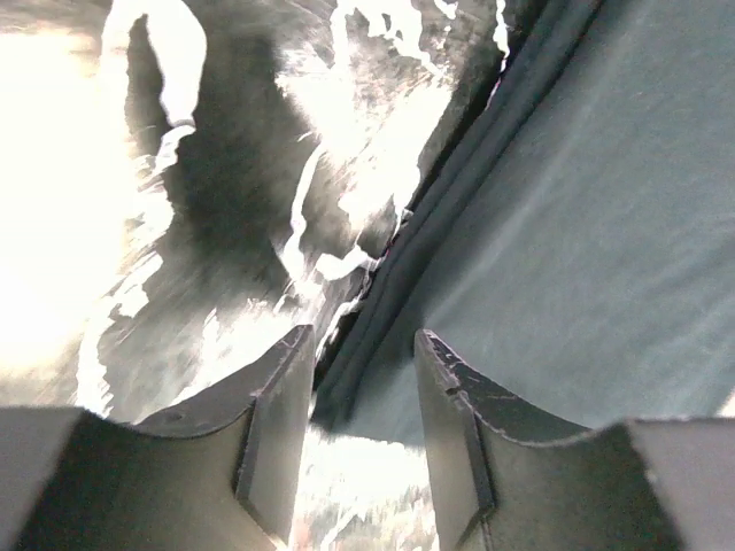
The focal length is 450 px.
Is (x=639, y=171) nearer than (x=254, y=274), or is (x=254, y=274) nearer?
(x=254, y=274)

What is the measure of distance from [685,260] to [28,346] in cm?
26.0

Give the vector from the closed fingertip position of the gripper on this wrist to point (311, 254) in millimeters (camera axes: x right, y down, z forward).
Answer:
(-17, -28, 1)

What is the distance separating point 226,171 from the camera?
126 mm

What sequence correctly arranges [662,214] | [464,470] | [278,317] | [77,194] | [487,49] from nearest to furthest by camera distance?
[464,470] < [77,194] < [487,49] < [278,317] < [662,214]

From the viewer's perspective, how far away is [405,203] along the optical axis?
0.506 feet

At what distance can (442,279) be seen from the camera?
161 millimetres

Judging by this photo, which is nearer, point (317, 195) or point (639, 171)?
point (317, 195)

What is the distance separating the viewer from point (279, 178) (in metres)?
0.133

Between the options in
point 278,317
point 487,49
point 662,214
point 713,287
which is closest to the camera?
point 487,49

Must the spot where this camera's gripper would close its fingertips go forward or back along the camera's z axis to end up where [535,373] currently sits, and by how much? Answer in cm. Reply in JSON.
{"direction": "forward", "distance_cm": 6.3}

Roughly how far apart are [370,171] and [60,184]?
3.35 inches

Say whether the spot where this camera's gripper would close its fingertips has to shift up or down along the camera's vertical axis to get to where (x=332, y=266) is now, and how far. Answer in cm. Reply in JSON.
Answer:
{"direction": "up", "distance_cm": 2.4}

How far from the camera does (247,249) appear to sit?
141 millimetres

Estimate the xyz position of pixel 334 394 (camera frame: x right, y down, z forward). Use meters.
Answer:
(-0.014, 0.047, 0.185)

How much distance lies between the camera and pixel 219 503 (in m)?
0.061

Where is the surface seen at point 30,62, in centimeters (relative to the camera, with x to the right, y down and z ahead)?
(-7.5, -4.8, 9.9)

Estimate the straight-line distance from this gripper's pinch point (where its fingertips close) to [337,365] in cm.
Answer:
3.6

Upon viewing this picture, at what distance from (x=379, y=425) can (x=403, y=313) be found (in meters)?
0.053

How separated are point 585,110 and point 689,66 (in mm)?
44

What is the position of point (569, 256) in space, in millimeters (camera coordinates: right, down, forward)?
(82, -10, 184)

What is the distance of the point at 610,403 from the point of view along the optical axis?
240 millimetres

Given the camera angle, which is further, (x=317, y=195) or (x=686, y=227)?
(x=686, y=227)

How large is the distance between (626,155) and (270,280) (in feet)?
0.456

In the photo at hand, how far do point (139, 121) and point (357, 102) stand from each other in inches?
2.31

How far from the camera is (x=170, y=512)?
0.166 feet

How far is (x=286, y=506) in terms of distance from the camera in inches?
4.05
